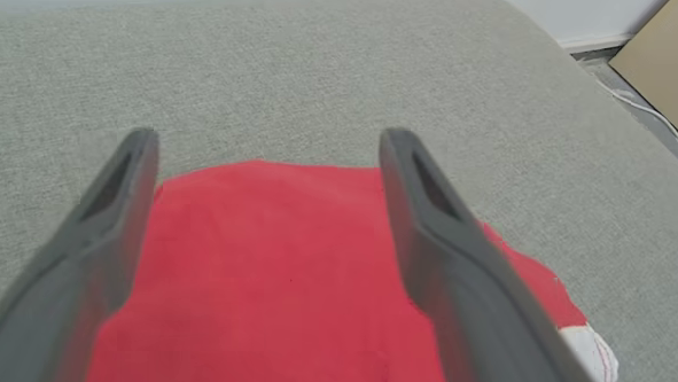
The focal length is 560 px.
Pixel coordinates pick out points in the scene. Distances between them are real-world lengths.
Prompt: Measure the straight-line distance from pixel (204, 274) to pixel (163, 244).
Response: They're about 1.7 cm apart.

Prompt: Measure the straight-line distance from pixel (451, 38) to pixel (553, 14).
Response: They're about 62.4 cm apart.

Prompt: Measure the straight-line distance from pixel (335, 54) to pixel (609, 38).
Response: They're about 108.4 cm apart.

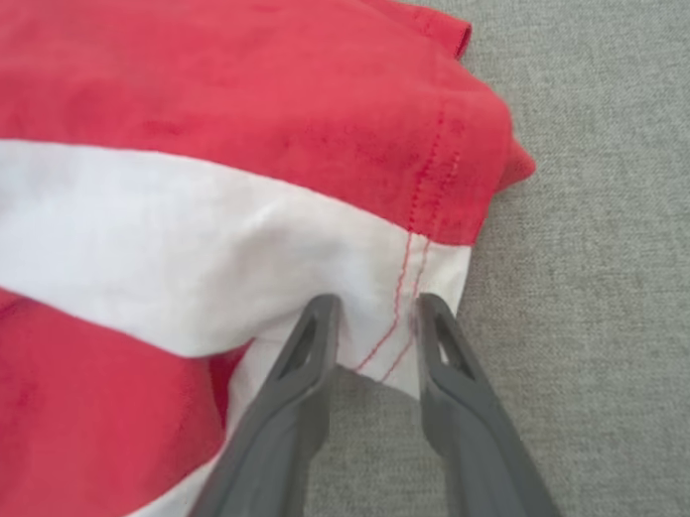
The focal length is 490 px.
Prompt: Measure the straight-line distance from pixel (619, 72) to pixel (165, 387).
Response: They're about 14.8 cm apart.

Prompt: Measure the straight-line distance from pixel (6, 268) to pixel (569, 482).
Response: They're about 12.4 cm apart.

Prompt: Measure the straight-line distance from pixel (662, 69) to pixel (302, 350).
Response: They're about 13.6 cm apart.

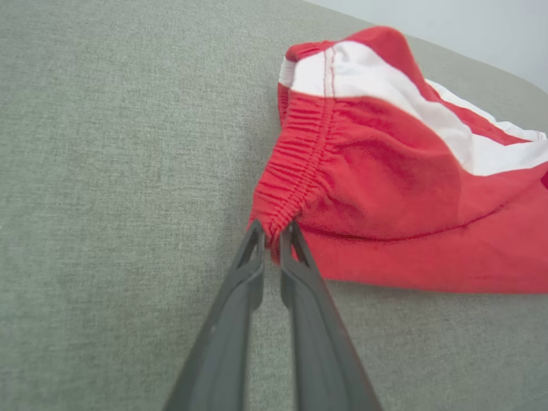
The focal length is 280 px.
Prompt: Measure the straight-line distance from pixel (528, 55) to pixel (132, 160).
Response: They're about 93.6 cm apart.

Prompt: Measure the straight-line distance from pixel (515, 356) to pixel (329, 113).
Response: They're about 17.3 cm apart.

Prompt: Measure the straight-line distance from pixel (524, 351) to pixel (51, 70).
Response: They're about 30.4 cm apart.

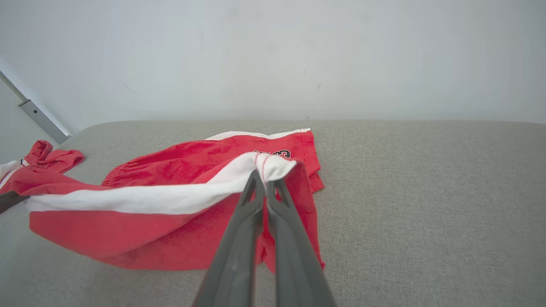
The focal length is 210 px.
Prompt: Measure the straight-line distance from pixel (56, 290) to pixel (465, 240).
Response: They're about 43.4 cm apart.

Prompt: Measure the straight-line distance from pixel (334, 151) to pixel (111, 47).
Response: They're about 62.5 cm apart.

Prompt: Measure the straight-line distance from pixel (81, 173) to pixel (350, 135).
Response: They're about 46.4 cm apart.

